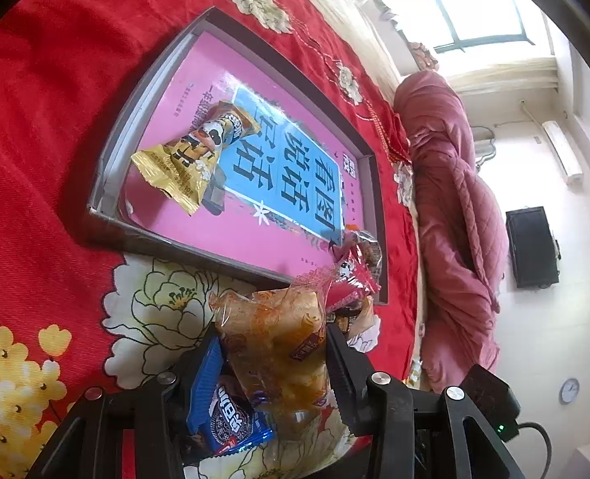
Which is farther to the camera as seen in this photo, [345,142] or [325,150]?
[345,142]

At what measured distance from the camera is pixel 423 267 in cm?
66.5

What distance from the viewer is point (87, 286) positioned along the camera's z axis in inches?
3.37

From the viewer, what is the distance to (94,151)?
10.1 centimetres

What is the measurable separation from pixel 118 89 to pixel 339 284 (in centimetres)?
20.1

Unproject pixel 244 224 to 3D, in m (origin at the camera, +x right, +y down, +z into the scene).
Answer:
(-0.035, -0.011, 0.177)

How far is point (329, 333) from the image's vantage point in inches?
4.27

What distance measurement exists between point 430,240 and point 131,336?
0.73m

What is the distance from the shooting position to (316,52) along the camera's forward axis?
33.7 cm

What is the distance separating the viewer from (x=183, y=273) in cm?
12.9

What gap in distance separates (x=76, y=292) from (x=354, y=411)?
0.398 feet

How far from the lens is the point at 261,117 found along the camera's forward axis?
0.711 ft

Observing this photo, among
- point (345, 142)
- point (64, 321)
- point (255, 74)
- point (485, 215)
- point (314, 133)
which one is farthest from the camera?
point (485, 215)

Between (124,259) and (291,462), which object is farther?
(291,462)

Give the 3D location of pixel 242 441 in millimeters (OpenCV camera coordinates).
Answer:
(-30, 121, 116)

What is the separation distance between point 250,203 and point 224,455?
0.17 meters

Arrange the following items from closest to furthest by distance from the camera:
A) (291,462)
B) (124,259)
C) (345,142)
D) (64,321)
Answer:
(64,321), (124,259), (291,462), (345,142)

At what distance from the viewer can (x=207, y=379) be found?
0.08 m

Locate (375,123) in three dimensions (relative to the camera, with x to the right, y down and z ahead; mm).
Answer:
(174, -249, 487)

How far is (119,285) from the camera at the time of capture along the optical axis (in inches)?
3.91

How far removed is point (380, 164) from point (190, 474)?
48.6cm

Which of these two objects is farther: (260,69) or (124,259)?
(260,69)

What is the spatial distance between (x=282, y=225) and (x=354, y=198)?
0.531 feet
